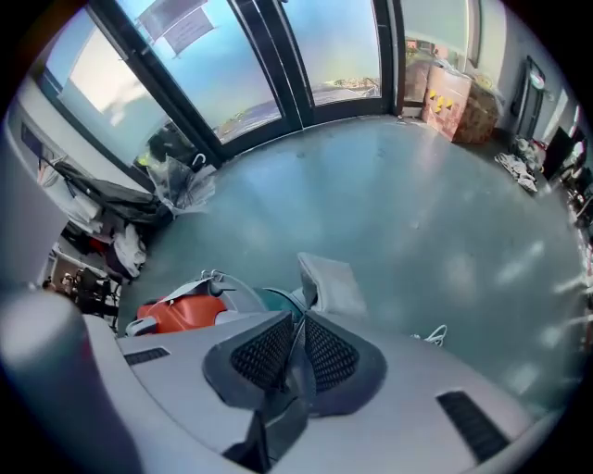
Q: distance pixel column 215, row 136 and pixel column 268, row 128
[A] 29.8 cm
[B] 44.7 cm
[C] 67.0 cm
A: B
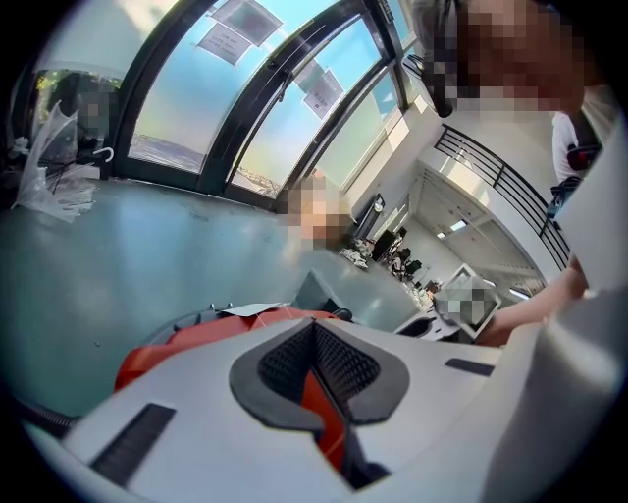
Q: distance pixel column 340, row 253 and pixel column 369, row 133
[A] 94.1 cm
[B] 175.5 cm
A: B
